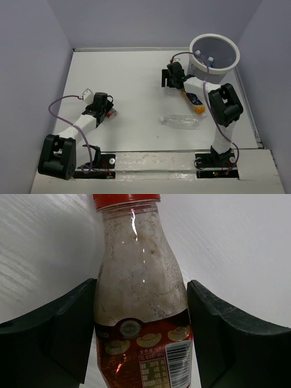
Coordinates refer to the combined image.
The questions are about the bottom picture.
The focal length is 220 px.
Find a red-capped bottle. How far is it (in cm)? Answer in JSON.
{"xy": [138, 273], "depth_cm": 12.0}
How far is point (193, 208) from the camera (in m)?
0.183
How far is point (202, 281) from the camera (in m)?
0.197
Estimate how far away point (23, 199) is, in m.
0.140
